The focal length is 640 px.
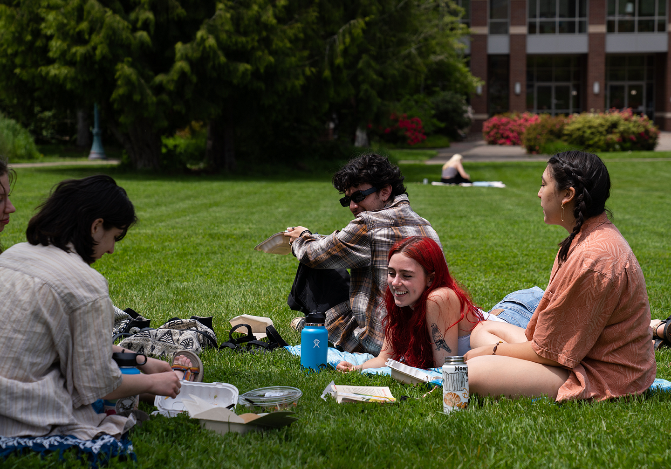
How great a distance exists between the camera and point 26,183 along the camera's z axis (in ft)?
57.6

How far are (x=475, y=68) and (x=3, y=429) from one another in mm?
44049

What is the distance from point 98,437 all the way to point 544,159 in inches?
1068

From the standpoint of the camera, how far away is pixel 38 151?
3331 cm

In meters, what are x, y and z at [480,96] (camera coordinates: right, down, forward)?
(9.98, -9.50, 44.03)

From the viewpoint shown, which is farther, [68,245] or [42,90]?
[42,90]

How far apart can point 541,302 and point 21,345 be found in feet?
8.29

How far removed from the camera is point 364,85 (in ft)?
73.4

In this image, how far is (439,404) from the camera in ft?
11.7

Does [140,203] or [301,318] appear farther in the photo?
[140,203]

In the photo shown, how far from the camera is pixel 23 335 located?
2482 millimetres

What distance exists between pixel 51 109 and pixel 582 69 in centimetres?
3629

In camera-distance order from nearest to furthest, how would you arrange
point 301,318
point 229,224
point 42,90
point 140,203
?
point 301,318, point 229,224, point 140,203, point 42,90

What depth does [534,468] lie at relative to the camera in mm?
2844

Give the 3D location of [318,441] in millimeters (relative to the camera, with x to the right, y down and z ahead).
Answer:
(-80, 997, 3072)

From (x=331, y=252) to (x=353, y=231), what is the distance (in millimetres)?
211

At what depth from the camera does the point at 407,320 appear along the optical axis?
4.05 m

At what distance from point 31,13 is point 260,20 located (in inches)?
273

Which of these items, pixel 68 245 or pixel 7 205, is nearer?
pixel 68 245

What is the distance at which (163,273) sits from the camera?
25.1ft

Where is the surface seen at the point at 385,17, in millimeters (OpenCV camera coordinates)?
(1917, -8399, 24672)

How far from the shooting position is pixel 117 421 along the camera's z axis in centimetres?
288

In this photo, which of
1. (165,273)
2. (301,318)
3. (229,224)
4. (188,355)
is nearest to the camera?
(188,355)
